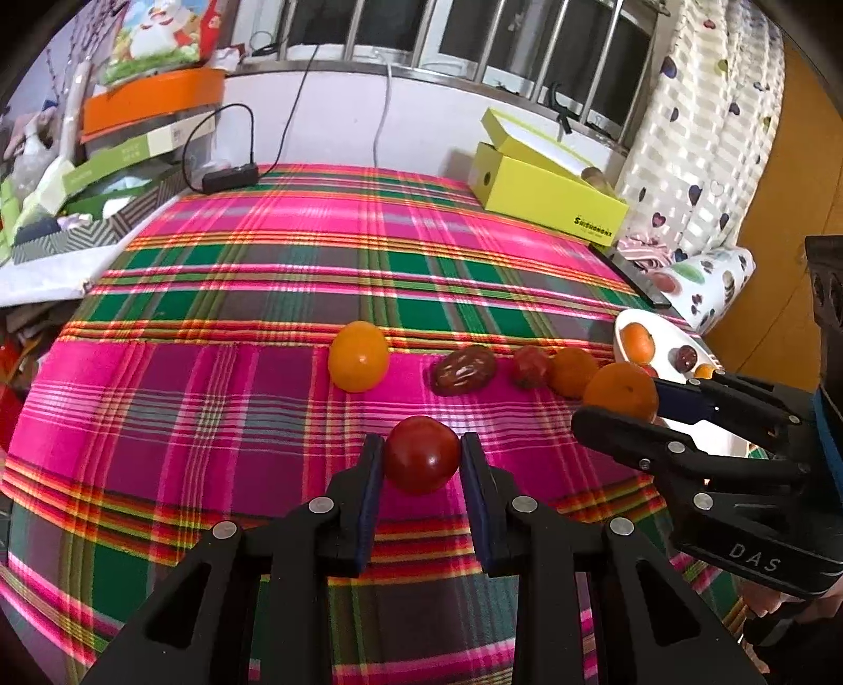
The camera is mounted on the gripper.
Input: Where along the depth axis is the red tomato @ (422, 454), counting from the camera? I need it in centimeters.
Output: 11
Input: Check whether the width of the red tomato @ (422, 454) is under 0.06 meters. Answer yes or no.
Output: yes
